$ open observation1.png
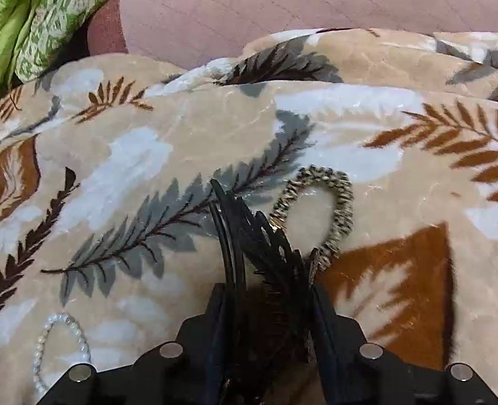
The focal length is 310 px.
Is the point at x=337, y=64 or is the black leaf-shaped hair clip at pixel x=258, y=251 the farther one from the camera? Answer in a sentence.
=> The point at x=337, y=64 is the farther one.
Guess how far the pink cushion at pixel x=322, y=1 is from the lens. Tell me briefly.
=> Around 0.279 metres.
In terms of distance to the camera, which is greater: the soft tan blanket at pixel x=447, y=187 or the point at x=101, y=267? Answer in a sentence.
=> That would be the point at x=101, y=267.
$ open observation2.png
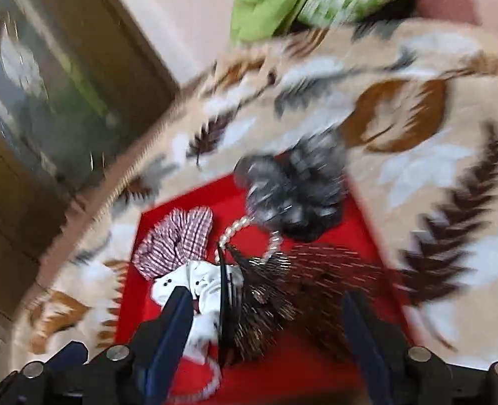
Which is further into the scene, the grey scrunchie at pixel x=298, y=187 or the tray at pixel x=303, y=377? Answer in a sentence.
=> That's the grey scrunchie.
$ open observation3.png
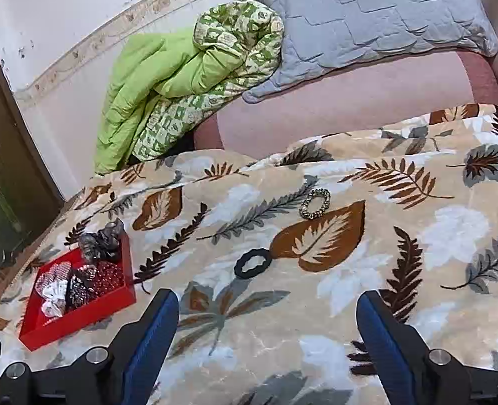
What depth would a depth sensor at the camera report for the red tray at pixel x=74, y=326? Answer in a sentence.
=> It's roughly 0.402 metres from the lens.
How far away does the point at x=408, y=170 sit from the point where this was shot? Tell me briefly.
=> Approximately 0.481 metres.
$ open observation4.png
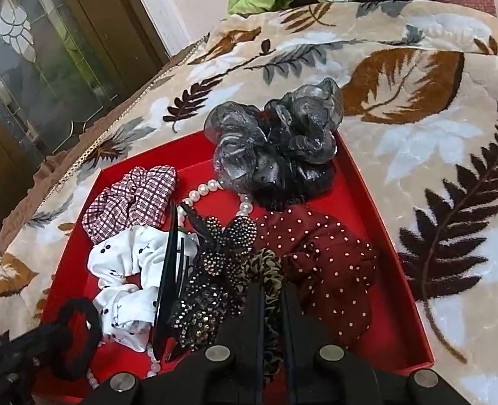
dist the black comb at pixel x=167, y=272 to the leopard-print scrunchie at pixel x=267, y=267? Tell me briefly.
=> Just about 0.059 metres.
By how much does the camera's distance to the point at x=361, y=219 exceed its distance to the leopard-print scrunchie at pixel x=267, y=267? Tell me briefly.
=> Something like 0.047 metres.
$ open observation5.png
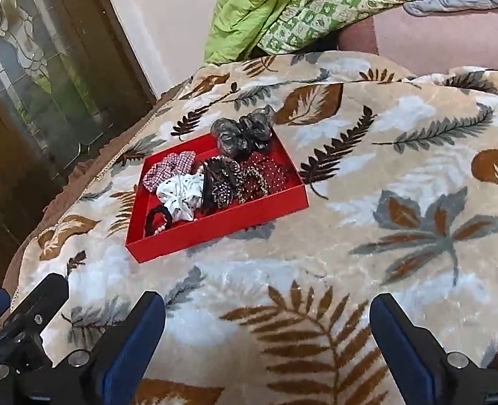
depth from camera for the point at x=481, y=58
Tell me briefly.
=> 0.447 metres from the camera.
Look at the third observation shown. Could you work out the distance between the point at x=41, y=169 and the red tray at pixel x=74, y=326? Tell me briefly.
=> roughly 1.071 metres
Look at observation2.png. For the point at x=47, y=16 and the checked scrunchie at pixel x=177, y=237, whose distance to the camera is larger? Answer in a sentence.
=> The point at x=47, y=16 is further.
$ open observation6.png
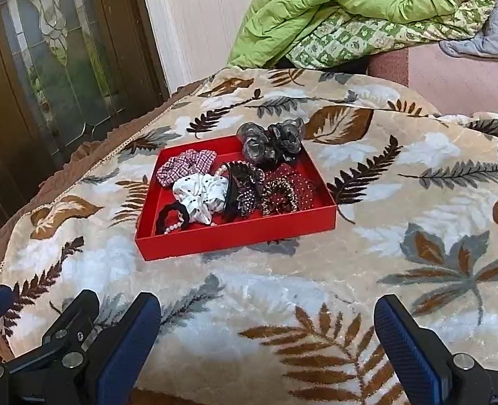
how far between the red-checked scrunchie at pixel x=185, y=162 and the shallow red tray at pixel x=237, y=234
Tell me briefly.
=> Around 0.192 metres, point to point.
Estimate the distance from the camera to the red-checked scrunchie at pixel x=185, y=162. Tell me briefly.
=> Somewhere near 0.480 metres.
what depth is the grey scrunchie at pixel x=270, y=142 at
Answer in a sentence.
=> I'd say 0.447 metres.
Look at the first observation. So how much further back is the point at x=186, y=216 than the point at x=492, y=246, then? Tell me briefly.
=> Around 0.064 metres, I think.
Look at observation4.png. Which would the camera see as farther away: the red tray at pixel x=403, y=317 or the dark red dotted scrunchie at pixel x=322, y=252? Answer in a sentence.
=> The dark red dotted scrunchie is the farther one.
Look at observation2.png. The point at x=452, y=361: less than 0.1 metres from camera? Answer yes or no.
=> No
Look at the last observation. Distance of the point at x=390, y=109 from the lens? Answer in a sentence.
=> It's about 0.561 metres away.
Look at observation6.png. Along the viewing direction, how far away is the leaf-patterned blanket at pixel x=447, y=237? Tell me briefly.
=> 0.304 metres from the camera.
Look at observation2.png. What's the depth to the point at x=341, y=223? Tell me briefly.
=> 0.256 metres.
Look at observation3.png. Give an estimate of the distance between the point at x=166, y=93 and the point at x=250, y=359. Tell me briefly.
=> 0.731 metres or so.
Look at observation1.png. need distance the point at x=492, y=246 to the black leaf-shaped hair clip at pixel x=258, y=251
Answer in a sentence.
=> It comes to 0.133 metres.
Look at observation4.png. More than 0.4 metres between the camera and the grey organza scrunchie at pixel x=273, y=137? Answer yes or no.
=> No
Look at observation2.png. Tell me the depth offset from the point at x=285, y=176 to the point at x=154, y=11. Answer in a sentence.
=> Depth difference is 0.642 metres.
